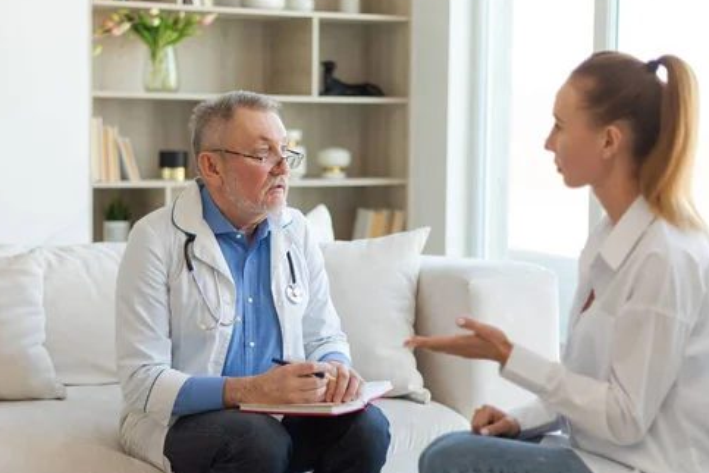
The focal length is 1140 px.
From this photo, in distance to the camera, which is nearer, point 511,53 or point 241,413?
point 241,413

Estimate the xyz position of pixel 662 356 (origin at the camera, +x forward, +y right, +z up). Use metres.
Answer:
(1.77, 0.48, -0.19)

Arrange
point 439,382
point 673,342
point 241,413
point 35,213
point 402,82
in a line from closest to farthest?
point 673,342 → point 241,413 → point 439,382 → point 35,213 → point 402,82

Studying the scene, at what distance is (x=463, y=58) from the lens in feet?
15.2

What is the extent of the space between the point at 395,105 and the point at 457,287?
6.73 feet

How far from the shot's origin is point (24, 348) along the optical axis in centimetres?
277

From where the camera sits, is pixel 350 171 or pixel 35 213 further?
pixel 350 171

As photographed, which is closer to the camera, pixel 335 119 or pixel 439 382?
pixel 439 382

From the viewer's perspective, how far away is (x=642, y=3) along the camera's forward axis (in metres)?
3.74

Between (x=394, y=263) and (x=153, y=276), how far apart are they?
34.8 inches

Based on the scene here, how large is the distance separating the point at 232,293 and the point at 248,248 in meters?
0.13

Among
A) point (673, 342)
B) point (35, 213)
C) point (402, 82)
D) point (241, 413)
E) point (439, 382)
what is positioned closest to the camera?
point (673, 342)

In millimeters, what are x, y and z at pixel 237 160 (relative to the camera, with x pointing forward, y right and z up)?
(2521, -261, 168)

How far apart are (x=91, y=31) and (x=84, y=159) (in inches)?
21.9

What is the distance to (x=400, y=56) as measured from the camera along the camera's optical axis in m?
4.92

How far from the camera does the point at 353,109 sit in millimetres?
5171

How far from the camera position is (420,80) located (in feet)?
15.8

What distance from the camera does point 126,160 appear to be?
4373mm

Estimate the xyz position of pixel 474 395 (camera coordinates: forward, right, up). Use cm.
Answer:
(298, 31, -42)

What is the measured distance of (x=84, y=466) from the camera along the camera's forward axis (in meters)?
2.41

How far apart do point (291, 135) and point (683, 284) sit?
9.50ft

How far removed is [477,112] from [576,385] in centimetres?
291

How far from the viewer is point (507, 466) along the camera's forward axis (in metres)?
1.88
